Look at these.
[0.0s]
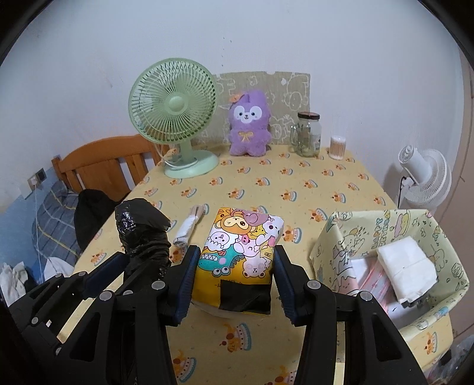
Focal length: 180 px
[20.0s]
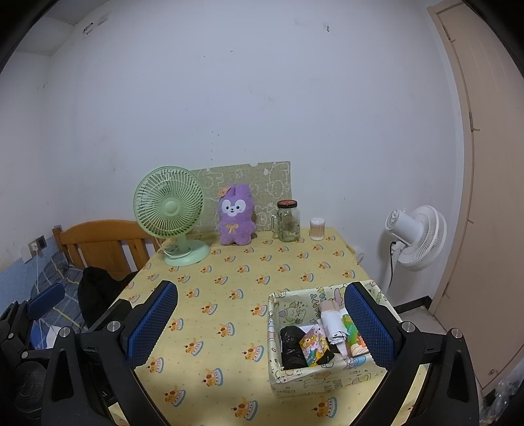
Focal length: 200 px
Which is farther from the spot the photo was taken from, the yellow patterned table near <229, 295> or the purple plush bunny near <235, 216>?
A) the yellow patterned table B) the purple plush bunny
B
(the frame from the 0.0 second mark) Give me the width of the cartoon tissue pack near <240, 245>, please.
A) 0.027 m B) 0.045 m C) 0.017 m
B
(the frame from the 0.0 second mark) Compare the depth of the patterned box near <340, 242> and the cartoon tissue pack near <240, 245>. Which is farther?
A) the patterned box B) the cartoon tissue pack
A
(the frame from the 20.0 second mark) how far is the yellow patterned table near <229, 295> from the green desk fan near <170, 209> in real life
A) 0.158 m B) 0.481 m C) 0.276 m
C
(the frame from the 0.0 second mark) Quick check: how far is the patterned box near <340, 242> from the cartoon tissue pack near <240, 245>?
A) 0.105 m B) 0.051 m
A
